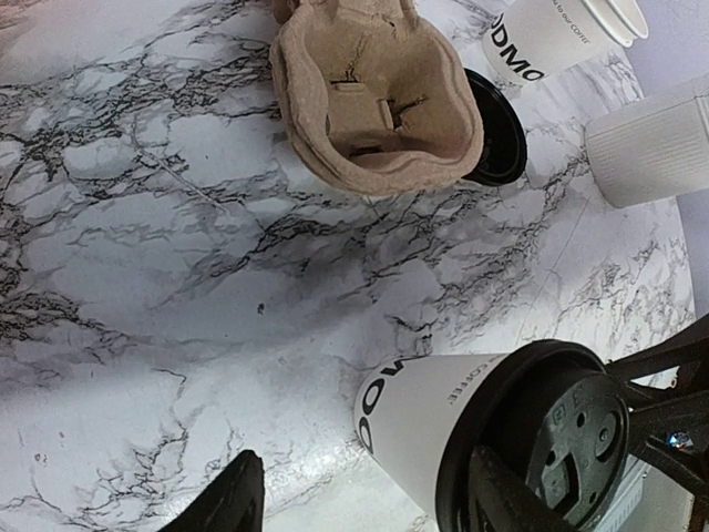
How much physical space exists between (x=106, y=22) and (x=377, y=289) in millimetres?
231

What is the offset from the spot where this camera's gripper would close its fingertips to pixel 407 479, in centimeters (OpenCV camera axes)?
(1.6, 2.3, 3.1)

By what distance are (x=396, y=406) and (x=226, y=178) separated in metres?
0.136

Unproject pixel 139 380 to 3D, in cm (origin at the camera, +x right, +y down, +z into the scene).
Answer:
(-10.5, 5.1, 15.1)

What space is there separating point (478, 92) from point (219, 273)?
0.215m

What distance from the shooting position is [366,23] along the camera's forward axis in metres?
0.162

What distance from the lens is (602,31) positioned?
185 millimetres

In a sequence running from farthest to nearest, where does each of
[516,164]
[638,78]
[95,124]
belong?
[638,78] > [516,164] > [95,124]

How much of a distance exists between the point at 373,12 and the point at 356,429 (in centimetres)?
22.1

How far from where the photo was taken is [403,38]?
182 mm

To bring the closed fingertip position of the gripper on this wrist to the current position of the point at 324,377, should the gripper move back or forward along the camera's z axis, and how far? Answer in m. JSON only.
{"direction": "forward", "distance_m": 0.098}

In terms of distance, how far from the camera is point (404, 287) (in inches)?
8.52

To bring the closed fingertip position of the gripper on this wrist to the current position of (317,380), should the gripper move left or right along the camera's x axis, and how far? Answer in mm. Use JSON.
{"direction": "left", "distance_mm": 24}

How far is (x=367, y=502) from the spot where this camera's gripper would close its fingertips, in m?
0.129

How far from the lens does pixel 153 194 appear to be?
162 millimetres

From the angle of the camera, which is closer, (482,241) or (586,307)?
(482,241)

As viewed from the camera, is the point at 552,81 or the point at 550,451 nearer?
the point at 550,451

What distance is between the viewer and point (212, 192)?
175 millimetres

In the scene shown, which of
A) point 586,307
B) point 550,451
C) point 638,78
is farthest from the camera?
point 638,78

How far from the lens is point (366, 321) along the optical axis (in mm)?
204

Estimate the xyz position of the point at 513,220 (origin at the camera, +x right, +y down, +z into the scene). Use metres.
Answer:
(0.114, -0.040, 0.262)

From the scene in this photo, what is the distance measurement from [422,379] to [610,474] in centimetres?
8.8

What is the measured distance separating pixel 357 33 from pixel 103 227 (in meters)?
0.160

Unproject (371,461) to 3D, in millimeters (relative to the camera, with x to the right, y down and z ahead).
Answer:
(6, 108, 197)

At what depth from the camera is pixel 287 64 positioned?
0.461ft

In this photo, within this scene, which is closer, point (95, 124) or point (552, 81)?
point (95, 124)

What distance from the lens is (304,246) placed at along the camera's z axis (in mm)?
193
